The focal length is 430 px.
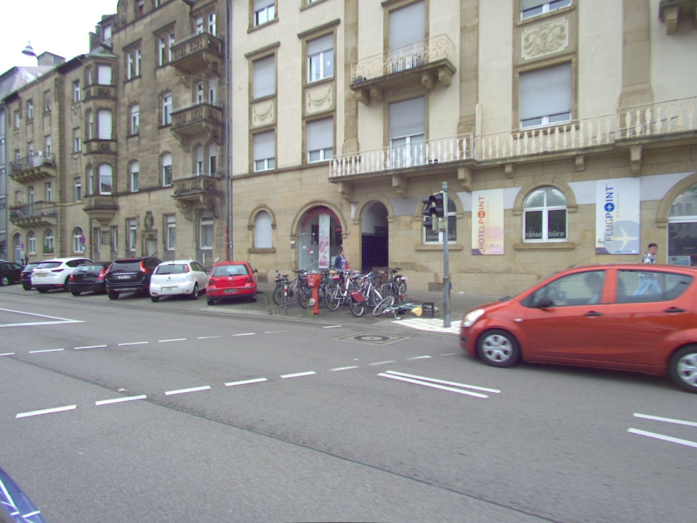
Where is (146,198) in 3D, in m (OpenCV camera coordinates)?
(-12.69, -3.84, 27.00)

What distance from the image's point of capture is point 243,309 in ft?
46.2

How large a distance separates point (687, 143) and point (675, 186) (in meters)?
1.16

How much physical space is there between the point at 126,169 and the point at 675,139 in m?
28.7

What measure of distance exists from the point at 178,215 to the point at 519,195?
18844mm

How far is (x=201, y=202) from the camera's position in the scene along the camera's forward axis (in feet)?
73.4

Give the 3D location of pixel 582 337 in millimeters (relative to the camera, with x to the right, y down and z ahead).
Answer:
(3118, 989, 5858)

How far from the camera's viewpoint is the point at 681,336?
17.5 ft

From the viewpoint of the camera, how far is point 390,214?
20.5 meters

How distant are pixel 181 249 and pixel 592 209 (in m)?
20.7

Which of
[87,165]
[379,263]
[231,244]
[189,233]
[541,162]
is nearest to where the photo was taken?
[541,162]

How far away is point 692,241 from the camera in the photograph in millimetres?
16614

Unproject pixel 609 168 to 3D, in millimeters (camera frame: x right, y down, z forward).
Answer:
(7856, -2724, 13227)

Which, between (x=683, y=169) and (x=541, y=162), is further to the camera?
(x=541, y=162)

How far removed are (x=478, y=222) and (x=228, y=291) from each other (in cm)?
895

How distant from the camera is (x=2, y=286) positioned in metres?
26.0

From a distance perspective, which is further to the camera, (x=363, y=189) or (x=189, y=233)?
(x=189, y=233)

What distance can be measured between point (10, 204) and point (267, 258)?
32.8m

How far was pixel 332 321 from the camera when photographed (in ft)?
36.5

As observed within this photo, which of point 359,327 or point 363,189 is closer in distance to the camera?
point 359,327

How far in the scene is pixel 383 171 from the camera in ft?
54.8

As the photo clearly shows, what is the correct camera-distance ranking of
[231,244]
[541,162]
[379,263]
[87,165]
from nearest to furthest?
1. [541,162]
2. [379,263]
3. [231,244]
4. [87,165]

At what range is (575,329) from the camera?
232 inches
